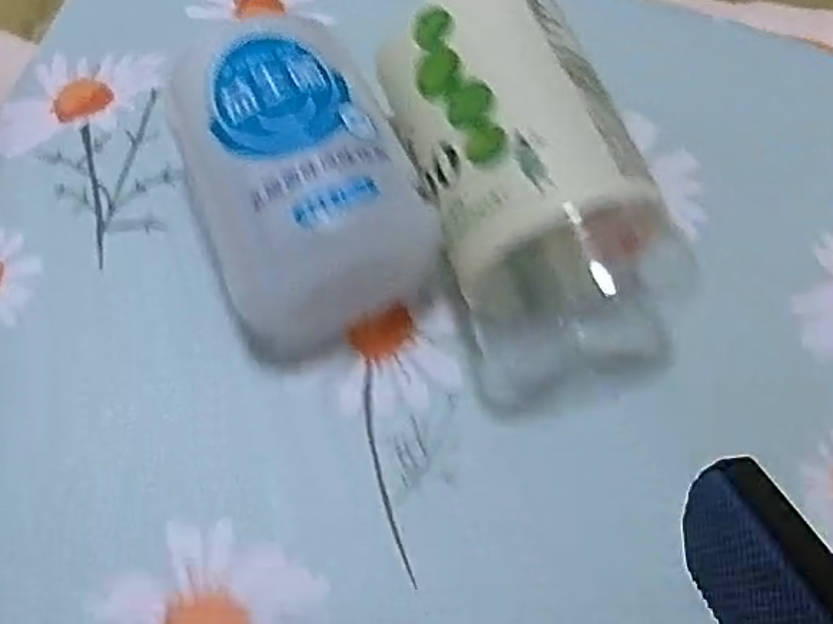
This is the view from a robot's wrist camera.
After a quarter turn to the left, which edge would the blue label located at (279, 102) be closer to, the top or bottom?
bottom
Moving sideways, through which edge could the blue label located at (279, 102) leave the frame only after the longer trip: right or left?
right
